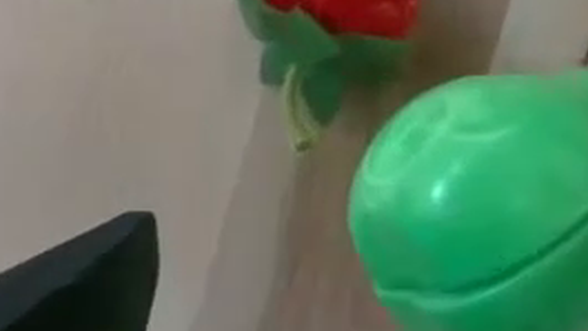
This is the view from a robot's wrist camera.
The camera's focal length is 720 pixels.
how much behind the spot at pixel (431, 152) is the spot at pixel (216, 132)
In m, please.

0.048 metres.

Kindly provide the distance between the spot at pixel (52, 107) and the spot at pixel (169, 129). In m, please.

0.027 metres.

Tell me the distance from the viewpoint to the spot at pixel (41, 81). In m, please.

0.164 metres.

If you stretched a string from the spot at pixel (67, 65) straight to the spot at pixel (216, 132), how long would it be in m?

0.036 metres.

